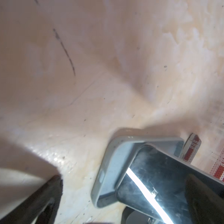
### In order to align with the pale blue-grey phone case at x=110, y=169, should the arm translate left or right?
left

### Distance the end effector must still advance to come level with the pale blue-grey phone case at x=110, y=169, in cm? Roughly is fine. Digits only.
2

